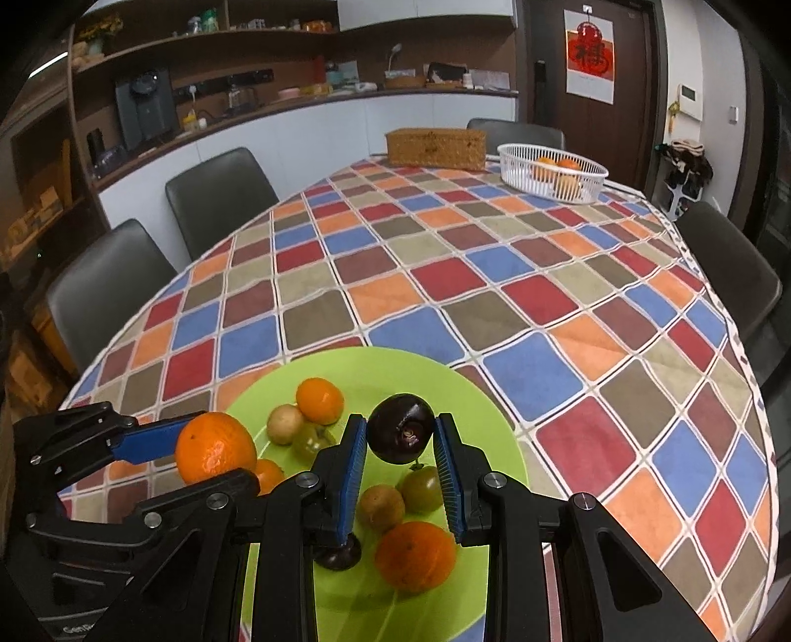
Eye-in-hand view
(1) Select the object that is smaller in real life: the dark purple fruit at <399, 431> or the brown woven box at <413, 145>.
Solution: the dark purple fruit
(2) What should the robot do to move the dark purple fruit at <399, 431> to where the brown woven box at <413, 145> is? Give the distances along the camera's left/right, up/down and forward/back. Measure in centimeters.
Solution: right 3.4 cm, up 52.9 cm and forward 55.1 cm
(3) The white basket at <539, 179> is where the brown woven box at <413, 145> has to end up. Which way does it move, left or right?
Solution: right
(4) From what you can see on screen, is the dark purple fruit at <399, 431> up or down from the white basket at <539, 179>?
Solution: down
